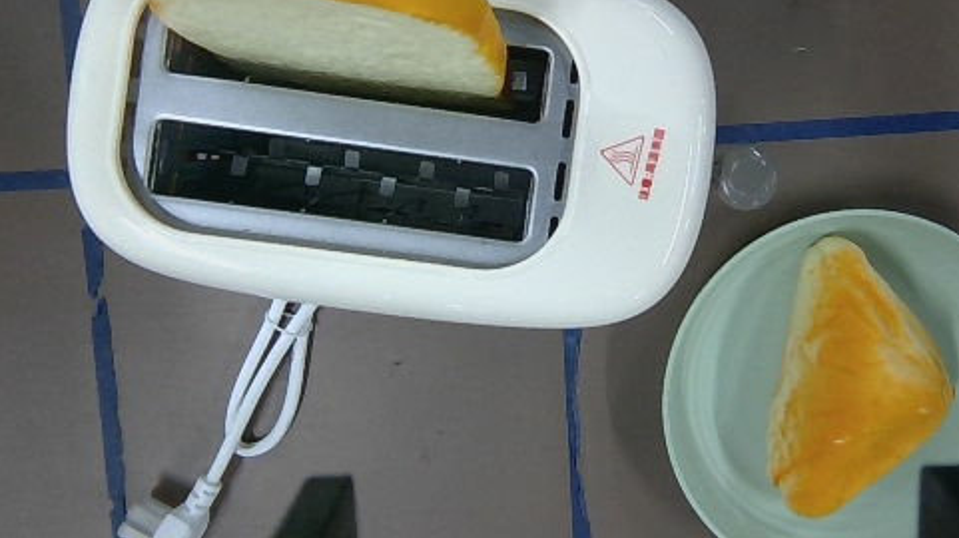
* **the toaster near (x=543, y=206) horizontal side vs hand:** left
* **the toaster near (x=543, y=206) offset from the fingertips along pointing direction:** 16.3 centimeters
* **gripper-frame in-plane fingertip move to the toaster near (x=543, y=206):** left by 1.9 centimeters / up by 2.6 centimeters
